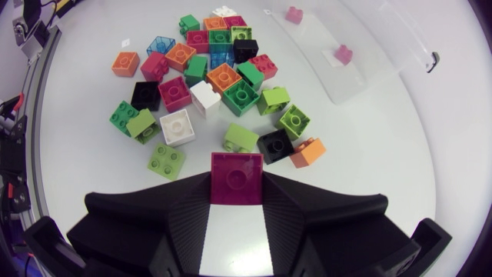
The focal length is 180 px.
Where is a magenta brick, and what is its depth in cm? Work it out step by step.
Position in the image: (237, 171)
Edge pixels: (235, 205), (237, 153)
Size in pixels = sqrt((237 - 235)^2 + (205 - 153)^2) = 52 px
True size ≈ 3.2 cm
Depth = focal length * true size / size in pixels = 180 * 3.2 / 52 = 11.1 cm
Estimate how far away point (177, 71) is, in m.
0.223
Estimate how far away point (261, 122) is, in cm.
21.8
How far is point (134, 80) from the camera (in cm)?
21.0
